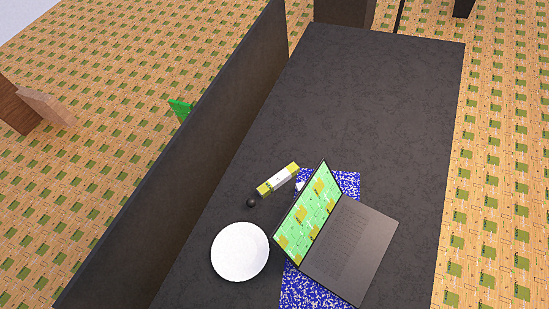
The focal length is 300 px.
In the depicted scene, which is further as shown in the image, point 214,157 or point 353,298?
point 214,157

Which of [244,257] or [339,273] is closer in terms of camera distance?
[339,273]

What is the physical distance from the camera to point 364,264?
1043 millimetres

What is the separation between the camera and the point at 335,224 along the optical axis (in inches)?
44.57

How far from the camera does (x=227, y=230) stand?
1165 millimetres

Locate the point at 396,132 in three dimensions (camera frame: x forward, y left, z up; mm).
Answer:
(1348, -540, 99)

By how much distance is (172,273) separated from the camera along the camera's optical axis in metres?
1.11

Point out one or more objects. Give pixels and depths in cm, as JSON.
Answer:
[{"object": "plate", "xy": [239, 251], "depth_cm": 112.4}, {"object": "box", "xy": [278, 179], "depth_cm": 123.5}, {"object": "laptop", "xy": [334, 236], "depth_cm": 110.6}]

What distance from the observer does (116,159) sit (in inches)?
104.26

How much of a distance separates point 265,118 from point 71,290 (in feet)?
3.25

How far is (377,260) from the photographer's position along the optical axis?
1.05 metres

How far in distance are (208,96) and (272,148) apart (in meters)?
0.37

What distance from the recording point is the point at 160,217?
1.26m

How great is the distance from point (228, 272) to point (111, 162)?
202.6 cm

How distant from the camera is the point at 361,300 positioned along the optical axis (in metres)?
0.98

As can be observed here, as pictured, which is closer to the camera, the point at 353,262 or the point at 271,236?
the point at 271,236

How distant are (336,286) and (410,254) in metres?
0.28

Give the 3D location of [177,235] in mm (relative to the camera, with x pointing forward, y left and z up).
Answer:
(1427, 453, -381)
